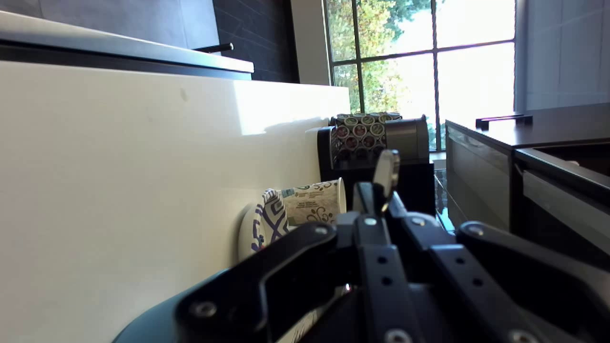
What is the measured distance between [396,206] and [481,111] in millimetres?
4398

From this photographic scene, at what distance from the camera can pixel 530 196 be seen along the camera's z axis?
1078 mm

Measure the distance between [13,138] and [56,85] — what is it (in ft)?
0.138

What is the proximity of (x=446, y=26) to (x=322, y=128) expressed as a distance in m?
3.437

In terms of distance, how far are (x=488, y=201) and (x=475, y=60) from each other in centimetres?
296.3

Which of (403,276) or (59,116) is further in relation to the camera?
(59,116)

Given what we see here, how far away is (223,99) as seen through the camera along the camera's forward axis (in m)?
0.423

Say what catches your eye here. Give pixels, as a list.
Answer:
- spoon (388, 172)

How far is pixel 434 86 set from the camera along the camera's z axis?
4.099 m

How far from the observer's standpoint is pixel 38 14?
1.089 metres

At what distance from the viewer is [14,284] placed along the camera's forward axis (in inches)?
6.76

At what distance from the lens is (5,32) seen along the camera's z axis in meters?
0.220

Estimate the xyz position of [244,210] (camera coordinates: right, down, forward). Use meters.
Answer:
(-0.084, 0.050, 0.463)

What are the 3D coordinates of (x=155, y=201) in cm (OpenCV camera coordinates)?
(-12.3, 2.4, 28.3)

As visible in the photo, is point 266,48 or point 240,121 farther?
point 266,48

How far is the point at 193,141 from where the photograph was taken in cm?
34.6

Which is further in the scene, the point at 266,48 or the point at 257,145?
the point at 266,48

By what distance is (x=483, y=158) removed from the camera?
59.21 inches
